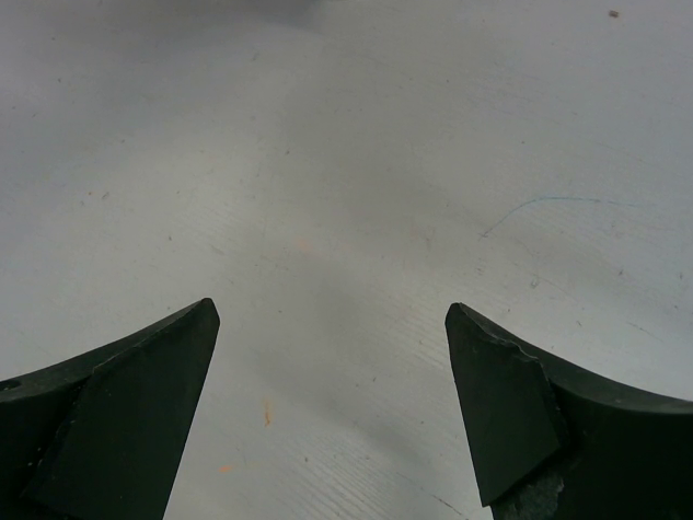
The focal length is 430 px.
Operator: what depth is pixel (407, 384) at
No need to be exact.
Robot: about 239 mm
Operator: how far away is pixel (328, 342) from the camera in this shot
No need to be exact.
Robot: about 254 mm
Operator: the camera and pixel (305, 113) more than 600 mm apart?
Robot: nope
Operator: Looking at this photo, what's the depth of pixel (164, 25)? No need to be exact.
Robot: about 352 mm
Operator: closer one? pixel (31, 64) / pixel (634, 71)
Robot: pixel (634, 71)
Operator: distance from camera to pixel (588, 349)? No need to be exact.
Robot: about 229 mm
